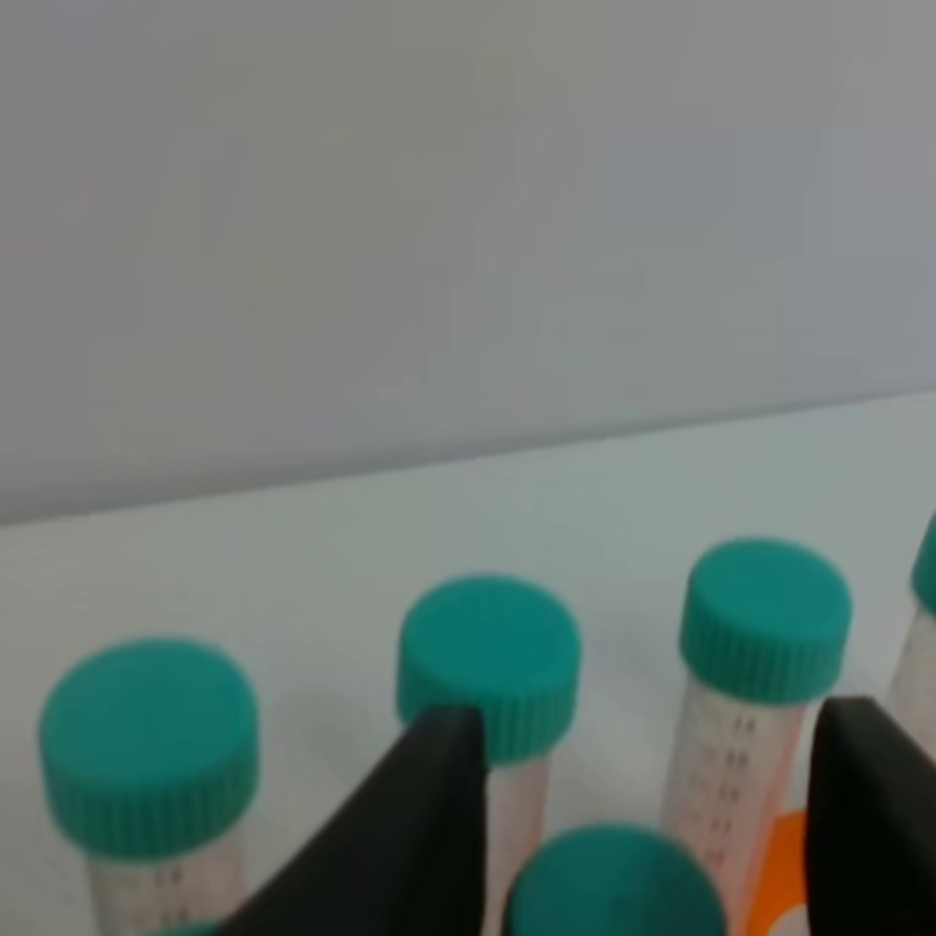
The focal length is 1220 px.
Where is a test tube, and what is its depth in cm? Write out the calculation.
Location: (614, 896)
Edge pixels: (512, 894), (717, 894)
Span in the image = 717 − 512 = 205 px
Actual span ≈ 1.5 cm
Depth = focal length × actual span / span in the image = 1220 × 1.5 / 205 = 8.9 cm
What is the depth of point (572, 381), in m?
0.367
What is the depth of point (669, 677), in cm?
28.2
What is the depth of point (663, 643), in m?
0.291
